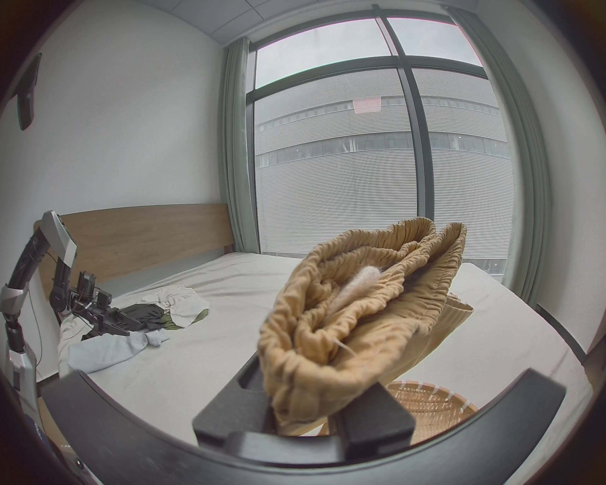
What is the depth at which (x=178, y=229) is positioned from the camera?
3.313 feet

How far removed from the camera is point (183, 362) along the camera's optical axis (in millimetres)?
313

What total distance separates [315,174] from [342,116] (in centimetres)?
53.5

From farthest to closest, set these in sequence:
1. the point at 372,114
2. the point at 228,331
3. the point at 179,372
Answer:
the point at 372,114 → the point at 228,331 → the point at 179,372

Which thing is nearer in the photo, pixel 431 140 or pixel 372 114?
pixel 431 140

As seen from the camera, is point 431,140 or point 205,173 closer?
point 431,140

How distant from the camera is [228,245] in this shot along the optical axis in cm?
148.7

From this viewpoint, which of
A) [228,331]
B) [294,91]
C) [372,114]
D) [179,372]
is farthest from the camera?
[294,91]

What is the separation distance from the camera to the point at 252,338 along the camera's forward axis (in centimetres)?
42.8

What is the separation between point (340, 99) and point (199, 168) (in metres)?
1.332

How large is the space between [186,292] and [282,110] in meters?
1.637

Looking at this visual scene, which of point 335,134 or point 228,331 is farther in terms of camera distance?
point 335,134

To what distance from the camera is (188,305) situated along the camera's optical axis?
54.0cm

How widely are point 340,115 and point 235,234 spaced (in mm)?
1380

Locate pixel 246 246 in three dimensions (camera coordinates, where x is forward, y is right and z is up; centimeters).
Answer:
(146.2, -51.8, -2.8)

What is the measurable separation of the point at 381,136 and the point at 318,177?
0.586m

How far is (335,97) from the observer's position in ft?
3.507

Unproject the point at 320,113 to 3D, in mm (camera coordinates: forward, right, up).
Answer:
(1151, 152, 1084)

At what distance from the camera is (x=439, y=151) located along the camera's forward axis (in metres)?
0.792

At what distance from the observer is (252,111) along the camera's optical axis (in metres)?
1.364

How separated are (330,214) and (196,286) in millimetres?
1040

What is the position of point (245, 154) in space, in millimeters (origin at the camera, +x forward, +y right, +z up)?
(1287, -499, 773)

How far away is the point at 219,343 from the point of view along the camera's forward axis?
404 mm
